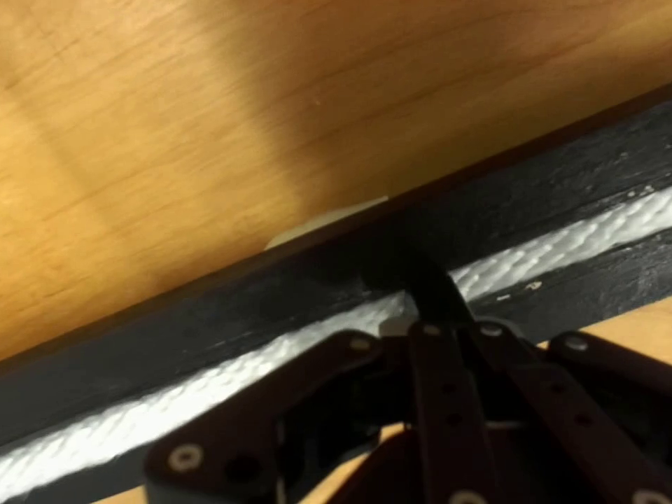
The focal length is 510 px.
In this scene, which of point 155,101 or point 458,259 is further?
point 155,101

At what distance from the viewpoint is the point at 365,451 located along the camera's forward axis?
0.396 feet

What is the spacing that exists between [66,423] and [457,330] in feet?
0.485

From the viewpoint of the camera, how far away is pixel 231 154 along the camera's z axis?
20.5 centimetres

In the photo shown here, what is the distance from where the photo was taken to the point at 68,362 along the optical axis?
177mm

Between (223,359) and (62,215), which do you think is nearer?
(223,359)

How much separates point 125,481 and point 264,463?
2.2cm

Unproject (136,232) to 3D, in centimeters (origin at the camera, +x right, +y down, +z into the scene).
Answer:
(-8.4, -0.8, 21.8)

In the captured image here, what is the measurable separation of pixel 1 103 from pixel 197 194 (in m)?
0.079

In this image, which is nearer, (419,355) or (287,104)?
(419,355)

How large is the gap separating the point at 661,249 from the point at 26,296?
0.251 metres

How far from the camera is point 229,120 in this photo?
19.9cm

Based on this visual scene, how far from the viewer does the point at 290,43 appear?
188 millimetres

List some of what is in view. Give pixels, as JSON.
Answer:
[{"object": "rope", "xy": [170, 408]}]

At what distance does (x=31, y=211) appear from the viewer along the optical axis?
0.214 m

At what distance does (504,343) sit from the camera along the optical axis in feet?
0.401

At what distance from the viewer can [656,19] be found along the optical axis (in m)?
0.184

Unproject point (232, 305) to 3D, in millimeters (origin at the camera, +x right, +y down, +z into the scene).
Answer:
(-34, 17, 168)
